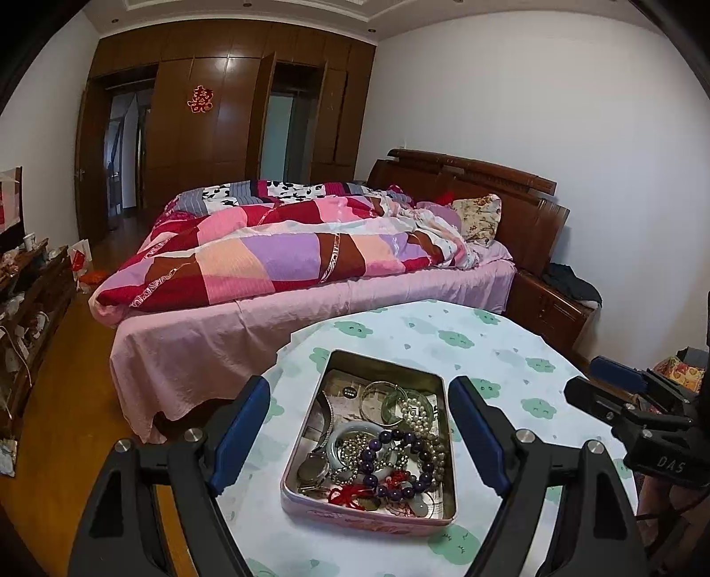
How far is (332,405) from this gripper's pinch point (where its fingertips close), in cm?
20.1

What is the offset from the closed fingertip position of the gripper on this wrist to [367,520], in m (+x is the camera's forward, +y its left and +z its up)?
(0.039, -0.008, -0.138)

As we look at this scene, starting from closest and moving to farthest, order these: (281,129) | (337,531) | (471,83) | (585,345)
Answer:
(337,531) < (585,345) < (471,83) < (281,129)

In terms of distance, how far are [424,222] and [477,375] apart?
117.8 centimetres

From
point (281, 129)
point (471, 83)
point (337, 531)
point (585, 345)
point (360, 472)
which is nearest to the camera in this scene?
point (337, 531)

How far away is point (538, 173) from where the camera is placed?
1.426 metres

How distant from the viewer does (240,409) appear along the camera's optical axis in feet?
0.293

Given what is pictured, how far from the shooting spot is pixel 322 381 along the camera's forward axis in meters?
0.301

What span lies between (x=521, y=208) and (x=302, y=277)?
4.786ft

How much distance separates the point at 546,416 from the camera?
1.070 ft

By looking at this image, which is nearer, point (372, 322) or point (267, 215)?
point (372, 322)

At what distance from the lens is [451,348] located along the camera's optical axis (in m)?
0.453

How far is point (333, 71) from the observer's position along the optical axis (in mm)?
2363

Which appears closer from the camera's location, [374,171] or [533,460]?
[533,460]

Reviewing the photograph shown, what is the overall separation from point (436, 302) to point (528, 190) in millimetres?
1513

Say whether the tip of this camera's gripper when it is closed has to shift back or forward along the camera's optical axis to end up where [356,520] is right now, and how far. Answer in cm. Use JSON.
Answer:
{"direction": "forward", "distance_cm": 4.0}

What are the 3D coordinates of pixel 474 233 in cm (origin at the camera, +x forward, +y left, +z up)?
(151.5, -70.6, 44.2)

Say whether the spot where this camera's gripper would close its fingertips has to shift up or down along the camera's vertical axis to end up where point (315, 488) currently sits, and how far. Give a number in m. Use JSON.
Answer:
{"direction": "down", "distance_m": 0.125}

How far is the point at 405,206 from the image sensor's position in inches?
66.38

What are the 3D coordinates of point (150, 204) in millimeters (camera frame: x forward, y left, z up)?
(2219, 2293, 1124)

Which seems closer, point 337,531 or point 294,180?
point 337,531

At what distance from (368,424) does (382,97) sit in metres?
3.539

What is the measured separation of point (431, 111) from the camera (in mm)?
2094

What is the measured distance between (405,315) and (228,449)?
468 millimetres

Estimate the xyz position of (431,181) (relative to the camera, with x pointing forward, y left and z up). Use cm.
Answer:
(206.5, -62.1, 104.0)

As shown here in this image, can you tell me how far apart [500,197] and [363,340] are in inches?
65.70

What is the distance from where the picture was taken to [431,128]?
84.82 inches
